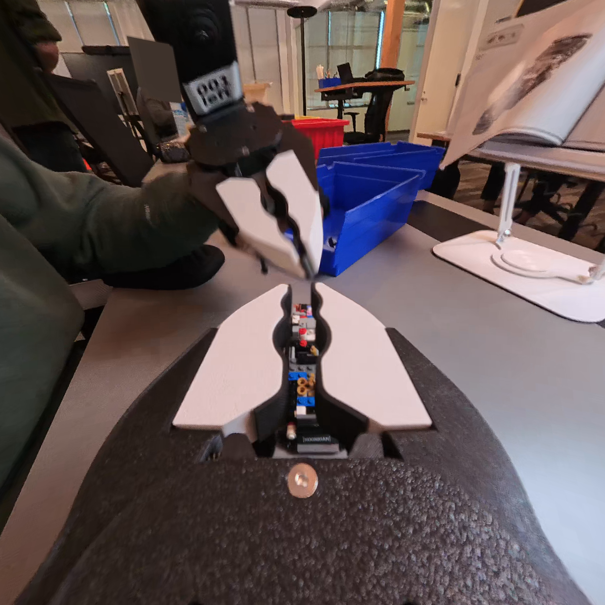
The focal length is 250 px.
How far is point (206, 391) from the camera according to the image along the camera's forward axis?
0.235 feet

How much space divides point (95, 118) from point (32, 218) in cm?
90.1

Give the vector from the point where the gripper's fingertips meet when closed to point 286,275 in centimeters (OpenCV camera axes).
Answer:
(-2.5, -3.5, 25.9)

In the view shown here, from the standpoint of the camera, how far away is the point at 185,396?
7.0 cm

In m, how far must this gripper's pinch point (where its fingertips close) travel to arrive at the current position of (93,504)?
0.113

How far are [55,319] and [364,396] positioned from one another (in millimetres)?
333

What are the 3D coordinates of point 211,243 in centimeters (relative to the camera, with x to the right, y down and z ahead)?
(-18.2, -11.7, 50.5)

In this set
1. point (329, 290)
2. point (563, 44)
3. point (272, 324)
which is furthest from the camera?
point (563, 44)

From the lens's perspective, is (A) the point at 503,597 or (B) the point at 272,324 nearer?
(A) the point at 503,597

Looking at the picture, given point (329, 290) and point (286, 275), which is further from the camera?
point (286, 275)

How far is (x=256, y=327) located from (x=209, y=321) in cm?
24.8

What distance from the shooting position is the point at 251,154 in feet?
0.612

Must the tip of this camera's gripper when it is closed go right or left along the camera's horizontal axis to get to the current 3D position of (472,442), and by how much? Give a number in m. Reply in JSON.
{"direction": "right", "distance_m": 0.040}

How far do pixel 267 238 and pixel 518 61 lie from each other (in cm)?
39.3

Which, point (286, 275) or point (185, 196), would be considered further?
point (286, 275)

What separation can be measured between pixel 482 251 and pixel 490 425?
32.6 centimetres

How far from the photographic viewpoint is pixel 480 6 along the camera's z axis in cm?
347.6

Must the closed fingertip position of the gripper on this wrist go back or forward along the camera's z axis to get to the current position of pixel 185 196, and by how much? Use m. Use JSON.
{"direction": "forward", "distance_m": 0.135}

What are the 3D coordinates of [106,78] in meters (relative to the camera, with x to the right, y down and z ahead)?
(-2.994, -3.407, 3.868)

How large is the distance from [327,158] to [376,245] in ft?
1.541

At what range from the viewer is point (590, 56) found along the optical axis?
0.791ft

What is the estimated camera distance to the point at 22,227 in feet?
0.937

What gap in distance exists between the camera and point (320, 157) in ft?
2.570

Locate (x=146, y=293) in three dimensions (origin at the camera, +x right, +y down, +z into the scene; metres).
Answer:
(-0.232, -0.014, 0.378)

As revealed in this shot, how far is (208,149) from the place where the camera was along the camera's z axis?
0.188 metres

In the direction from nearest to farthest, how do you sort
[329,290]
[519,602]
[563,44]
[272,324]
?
[519,602] < [272,324] < [329,290] < [563,44]

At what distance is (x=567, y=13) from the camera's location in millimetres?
266
